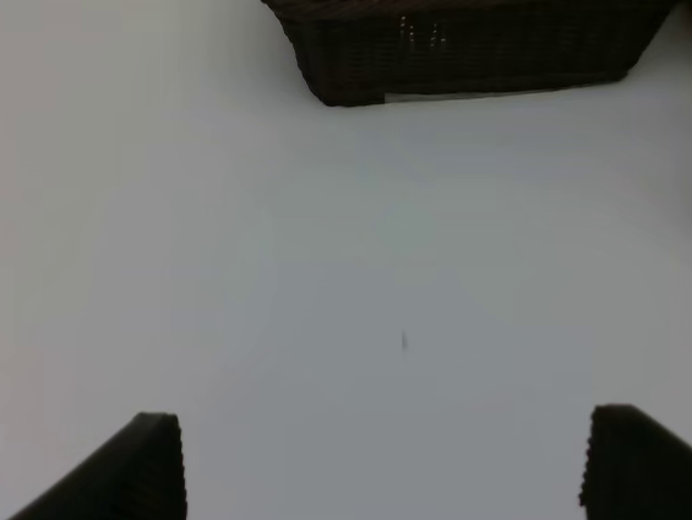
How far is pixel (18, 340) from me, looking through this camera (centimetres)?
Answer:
about 43.9 cm
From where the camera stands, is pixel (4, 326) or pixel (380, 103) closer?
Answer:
pixel (4, 326)
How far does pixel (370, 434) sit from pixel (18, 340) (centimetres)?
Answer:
about 21.1 cm
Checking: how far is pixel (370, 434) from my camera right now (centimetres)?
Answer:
about 40.1 cm
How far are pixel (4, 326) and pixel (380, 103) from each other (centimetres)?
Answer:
about 29.3 cm
